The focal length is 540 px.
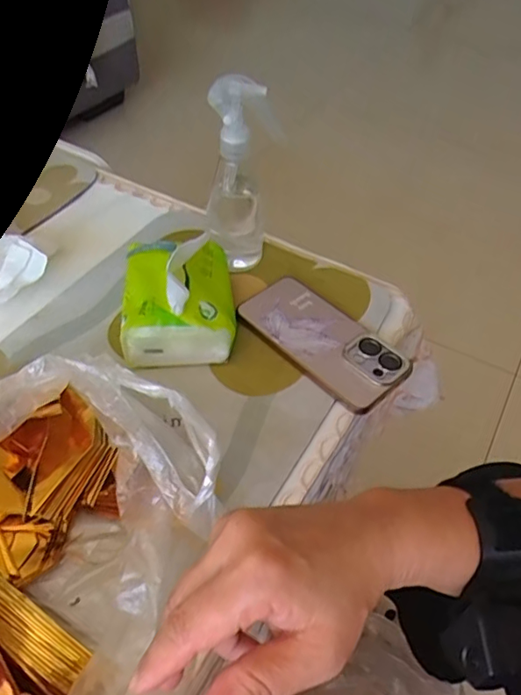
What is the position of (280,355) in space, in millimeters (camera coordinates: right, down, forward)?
(18, 7, 489)

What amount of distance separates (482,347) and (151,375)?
78.4cm

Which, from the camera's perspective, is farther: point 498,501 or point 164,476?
point 164,476

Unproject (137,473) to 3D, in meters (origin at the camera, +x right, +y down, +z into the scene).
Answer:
(-0.080, 0.082, 0.355)

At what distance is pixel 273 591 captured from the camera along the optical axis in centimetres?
22.3

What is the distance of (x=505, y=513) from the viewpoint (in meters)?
0.28

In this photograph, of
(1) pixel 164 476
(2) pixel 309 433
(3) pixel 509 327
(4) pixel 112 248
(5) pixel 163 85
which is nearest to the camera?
(1) pixel 164 476

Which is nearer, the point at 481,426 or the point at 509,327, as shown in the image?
the point at 509,327

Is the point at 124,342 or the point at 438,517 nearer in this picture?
the point at 438,517

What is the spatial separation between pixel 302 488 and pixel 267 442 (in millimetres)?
46

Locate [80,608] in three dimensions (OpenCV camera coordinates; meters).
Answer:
(-0.115, 0.166, 0.348)

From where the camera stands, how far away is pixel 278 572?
22.4 cm

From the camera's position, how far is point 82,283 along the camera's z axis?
0.56 meters

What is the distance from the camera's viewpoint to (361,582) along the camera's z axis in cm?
24.6

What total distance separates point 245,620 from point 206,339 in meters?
0.26

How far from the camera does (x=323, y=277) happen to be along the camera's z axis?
567mm

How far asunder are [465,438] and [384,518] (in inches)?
38.73

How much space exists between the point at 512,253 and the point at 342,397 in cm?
63.3

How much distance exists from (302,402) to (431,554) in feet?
0.68

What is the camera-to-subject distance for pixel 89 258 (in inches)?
22.83

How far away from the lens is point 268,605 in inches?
8.80

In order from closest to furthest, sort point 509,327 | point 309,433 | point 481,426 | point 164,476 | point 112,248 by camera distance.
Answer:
point 164,476, point 309,433, point 112,248, point 509,327, point 481,426

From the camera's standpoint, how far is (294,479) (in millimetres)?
414
